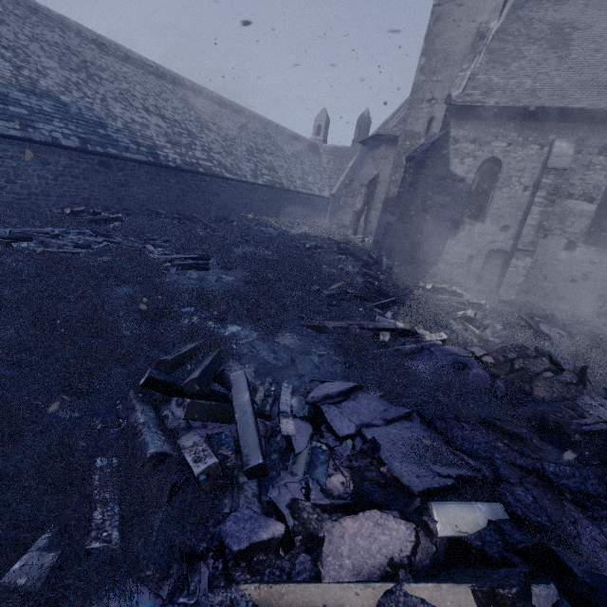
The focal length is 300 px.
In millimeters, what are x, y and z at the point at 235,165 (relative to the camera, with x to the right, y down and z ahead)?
(-4752, -9669, 21266)

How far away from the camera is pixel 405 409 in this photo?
13.1ft

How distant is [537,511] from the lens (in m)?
2.33

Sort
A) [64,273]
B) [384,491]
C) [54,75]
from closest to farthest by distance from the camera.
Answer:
[384,491], [64,273], [54,75]

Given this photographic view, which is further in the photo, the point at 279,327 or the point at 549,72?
the point at 549,72

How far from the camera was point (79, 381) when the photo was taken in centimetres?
350

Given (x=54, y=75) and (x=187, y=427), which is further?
(x=54, y=75)

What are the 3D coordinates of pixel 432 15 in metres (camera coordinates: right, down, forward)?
(6.16, -13.80, 14.55)

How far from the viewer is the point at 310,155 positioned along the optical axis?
114 feet

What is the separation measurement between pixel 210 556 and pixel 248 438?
0.93 m

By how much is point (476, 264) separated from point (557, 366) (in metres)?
9.48

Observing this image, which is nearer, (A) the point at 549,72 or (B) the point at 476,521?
(B) the point at 476,521

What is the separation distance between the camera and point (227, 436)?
2955 mm

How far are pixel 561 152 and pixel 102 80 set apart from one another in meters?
21.0

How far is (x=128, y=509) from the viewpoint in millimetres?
2154

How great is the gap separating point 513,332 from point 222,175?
18.0 m

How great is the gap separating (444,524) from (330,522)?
856 millimetres

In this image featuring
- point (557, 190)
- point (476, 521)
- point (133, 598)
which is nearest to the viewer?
point (133, 598)

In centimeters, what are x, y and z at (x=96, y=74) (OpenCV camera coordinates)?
(-1056, -1167, 1546)

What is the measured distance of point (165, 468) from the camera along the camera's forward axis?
7.91 feet

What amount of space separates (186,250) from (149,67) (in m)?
17.7

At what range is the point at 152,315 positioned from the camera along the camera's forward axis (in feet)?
15.9

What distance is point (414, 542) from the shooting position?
83.5 inches
